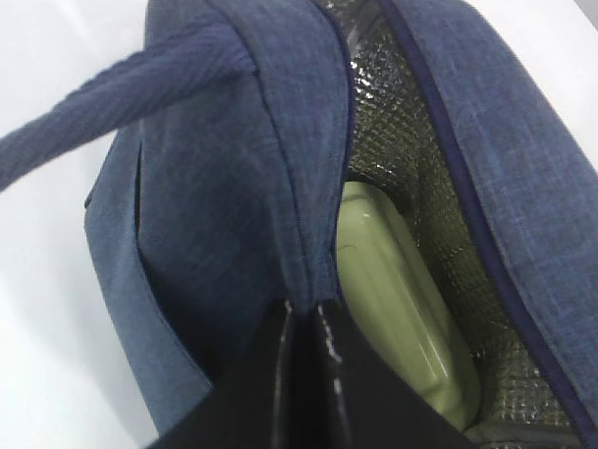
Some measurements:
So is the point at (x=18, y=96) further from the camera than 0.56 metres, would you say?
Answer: no
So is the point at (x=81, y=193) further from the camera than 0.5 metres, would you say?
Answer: no
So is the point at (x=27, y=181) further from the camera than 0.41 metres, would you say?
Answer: no
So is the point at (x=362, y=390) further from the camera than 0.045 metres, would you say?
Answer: yes
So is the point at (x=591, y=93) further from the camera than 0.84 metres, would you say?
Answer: no
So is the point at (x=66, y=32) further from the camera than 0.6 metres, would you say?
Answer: no
